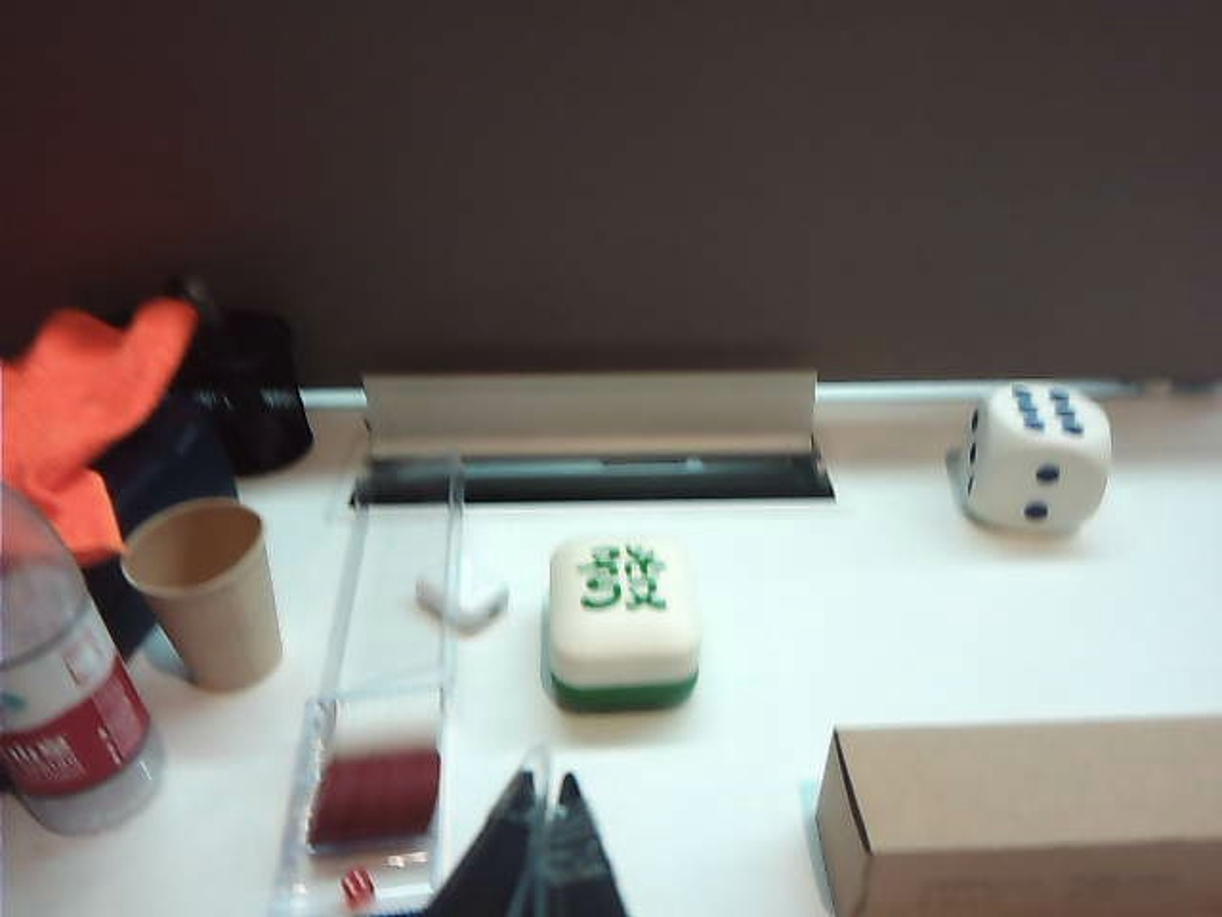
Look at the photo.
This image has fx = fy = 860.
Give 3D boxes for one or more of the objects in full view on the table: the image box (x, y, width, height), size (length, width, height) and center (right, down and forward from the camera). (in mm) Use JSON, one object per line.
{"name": "small white plastic object", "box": [416, 556, 92, 73], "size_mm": [59, 38, 19], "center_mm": [-98, 90, 570]}

